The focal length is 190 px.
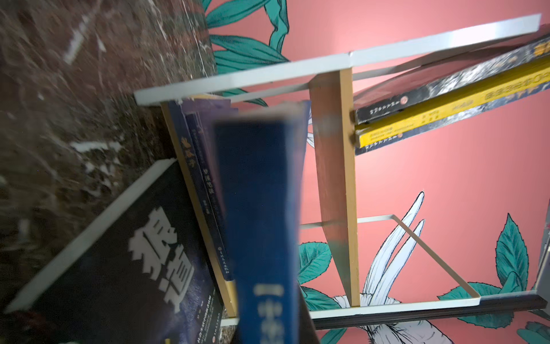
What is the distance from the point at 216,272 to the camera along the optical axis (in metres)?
0.249

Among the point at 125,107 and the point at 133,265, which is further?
the point at 125,107

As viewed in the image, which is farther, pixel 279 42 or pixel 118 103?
pixel 279 42

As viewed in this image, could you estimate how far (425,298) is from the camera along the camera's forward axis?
71.4 cm

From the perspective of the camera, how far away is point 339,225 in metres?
0.265

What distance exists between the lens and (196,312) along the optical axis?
8.56 inches

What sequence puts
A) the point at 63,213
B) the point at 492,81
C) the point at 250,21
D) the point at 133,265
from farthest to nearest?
1. the point at 250,21
2. the point at 492,81
3. the point at 133,265
4. the point at 63,213

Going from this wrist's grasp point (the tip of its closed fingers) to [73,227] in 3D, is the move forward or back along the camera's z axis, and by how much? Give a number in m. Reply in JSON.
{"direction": "forward", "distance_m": 0.028}

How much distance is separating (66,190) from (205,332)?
0.204 metres

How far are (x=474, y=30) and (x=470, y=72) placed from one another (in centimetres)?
2.9

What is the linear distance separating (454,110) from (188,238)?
0.953 ft

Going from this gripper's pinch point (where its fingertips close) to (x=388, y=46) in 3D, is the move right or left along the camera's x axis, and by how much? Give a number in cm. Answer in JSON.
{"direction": "right", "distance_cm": 9.9}

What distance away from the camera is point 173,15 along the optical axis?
291 millimetres

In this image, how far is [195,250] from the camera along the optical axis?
0.232 meters

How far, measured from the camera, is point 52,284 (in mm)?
96

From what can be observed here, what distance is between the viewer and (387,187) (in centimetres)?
59.2

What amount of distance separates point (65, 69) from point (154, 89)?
0.060 metres

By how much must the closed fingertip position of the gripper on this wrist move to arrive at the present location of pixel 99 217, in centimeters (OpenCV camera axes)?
(-12.2, -2.5, 4.3)

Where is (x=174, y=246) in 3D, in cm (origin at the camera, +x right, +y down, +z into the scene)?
(-9.7, 6.4, 19.3)

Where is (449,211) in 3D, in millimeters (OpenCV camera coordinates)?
(566, 99, 613)

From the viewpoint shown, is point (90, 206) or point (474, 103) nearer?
point (90, 206)

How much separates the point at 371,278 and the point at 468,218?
1.167 feet

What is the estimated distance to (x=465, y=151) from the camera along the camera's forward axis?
1.816 feet

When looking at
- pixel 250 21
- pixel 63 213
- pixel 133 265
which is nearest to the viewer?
pixel 63 213

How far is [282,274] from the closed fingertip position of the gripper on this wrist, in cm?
4.7

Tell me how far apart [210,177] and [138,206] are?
0.225 ft

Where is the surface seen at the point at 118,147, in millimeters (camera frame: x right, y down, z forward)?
(-130, -24, 163)
